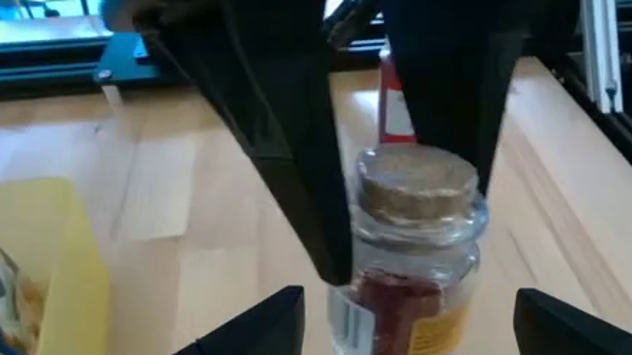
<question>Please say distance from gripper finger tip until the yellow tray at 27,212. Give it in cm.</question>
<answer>23.3</answer>
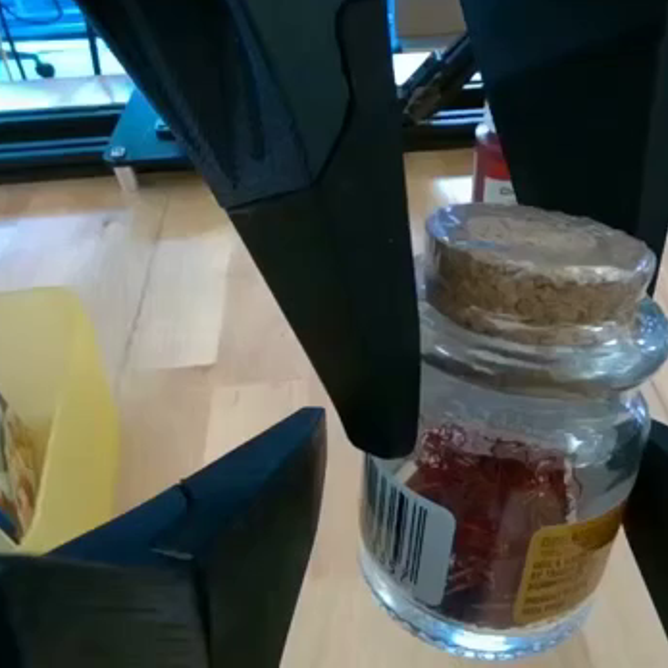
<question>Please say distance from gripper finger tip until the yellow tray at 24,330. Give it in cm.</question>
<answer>22.1</answer>
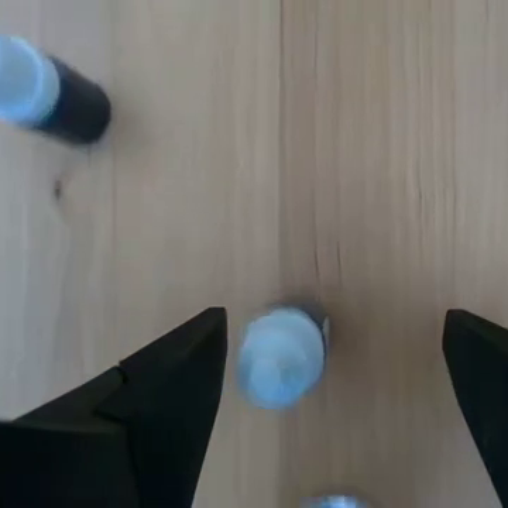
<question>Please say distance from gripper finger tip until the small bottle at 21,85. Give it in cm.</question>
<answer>8.9</answer>
